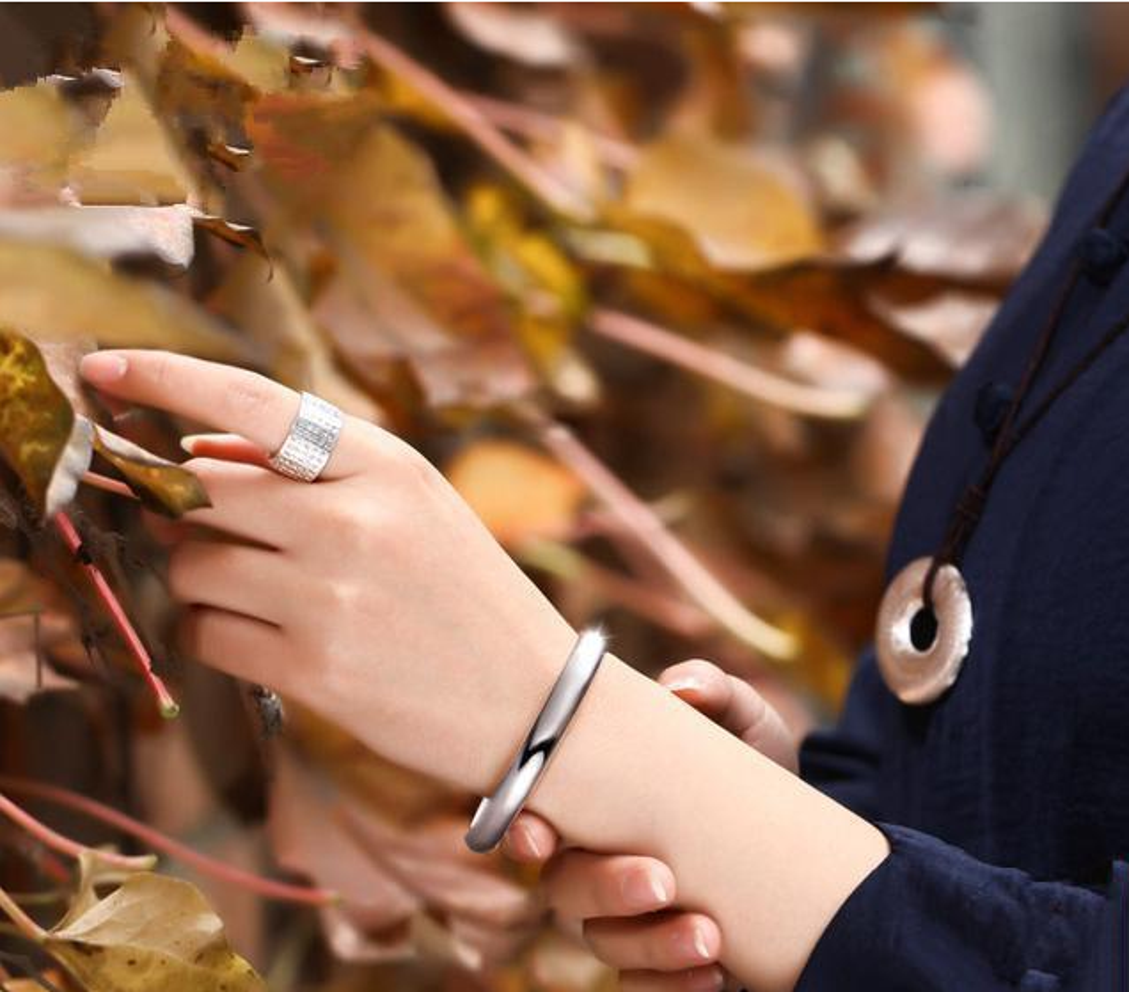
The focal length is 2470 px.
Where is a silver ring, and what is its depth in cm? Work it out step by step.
Position in the image: (309, 440)
Edges: (292, 478), (327, 403)
Size in pixels = √((327 − 292)² + (478 − 403)²) = 83 px
Physical size ≈ 2.0 cm
Depth = focal length × physical size ÷ size in pixels = 2470 × 2.0 ÷ 83 = 59.5 cm
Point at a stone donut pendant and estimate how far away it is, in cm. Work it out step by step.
Position in the image: (923, 632)
Edges: (913, 703), (931, 559)
Size in pixels = √((931 − 913)² + (703 − 559)²) = 145 px
Physical size ≈ 4.4 cm
Depth = focal length × physical size ÷ size in pixels = 2470 × 4.4 ÷ 145 = 75.0 cm
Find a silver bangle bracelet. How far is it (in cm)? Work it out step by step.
Position in the image: (538, 744)
Edges: (476, 850), (602, 632)
Size in pixels = √((602 − 476)² + (850 − 632)²) = 252 px
Physical size ≈ 6.4 cm
Depth = focal length × physical size ÷ size in pixels = 2470 × 6.4 ÷ 252 = 62.7 cm
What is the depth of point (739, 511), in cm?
107.2
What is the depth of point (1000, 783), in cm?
72.3
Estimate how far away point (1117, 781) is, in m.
0.680
